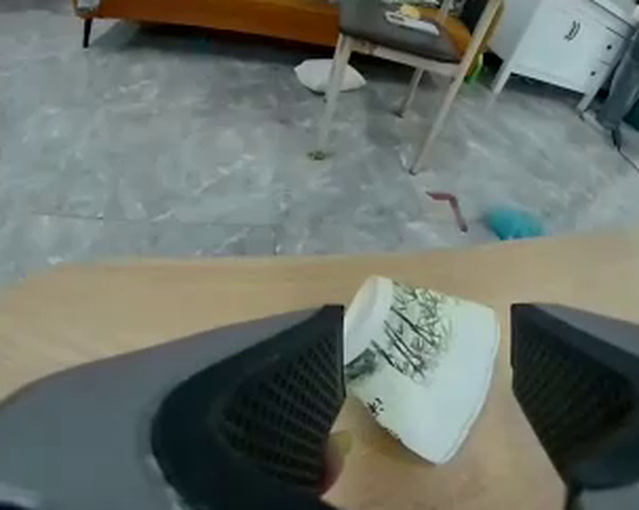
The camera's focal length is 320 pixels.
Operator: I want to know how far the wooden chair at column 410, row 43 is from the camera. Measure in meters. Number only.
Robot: 0.613
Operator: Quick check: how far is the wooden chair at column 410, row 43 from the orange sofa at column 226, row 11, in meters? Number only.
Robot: 0.714
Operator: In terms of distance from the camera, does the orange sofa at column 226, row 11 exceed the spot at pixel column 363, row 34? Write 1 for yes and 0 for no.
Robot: 1
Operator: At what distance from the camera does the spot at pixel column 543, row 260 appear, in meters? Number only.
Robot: 0.255
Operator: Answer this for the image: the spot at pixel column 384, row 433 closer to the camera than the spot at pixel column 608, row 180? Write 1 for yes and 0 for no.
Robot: 1
